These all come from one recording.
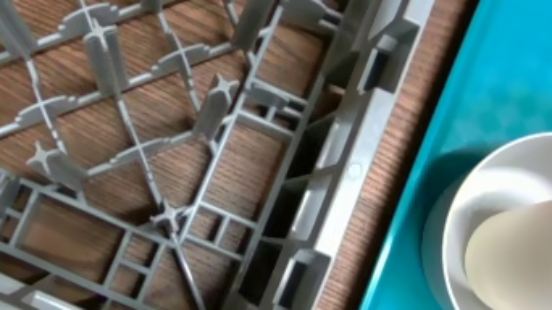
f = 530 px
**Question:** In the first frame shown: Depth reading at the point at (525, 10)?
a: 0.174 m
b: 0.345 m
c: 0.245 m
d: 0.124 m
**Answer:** b

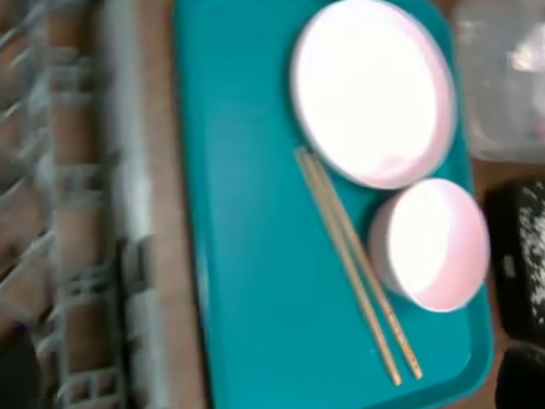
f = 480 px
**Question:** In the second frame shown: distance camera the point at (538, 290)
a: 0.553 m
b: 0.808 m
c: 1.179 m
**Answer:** a

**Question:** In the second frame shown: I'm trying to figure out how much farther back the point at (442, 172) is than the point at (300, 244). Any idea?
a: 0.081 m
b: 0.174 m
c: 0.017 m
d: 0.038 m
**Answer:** a

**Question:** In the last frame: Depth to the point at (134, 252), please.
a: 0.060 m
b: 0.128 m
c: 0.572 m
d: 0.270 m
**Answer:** d

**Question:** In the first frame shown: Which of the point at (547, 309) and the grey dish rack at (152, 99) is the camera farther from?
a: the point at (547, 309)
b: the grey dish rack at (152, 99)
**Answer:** b

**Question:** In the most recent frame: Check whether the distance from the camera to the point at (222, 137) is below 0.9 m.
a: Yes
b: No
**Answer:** a

